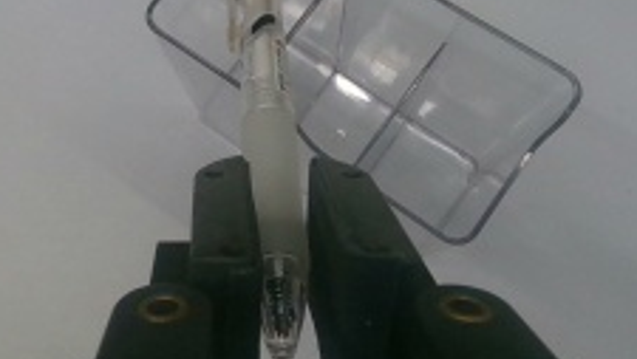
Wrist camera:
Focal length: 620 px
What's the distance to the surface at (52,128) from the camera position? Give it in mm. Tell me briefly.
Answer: I'd estimate 293 mm.
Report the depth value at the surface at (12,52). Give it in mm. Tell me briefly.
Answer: The camera is 301 mm from the surface at (12,52).
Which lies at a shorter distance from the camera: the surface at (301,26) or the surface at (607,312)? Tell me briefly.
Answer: The surface at (301,26) is closest.
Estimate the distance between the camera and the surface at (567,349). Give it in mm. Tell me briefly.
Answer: Its depth is about 281 mm.
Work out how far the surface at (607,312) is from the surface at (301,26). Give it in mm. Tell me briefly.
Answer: It's about 183 mm.
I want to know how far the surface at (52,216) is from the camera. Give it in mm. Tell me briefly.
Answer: Somewhere near 283 mm.
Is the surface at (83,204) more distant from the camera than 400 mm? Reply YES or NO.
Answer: NO
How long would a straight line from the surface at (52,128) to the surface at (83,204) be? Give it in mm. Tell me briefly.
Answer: roughly 44 mm
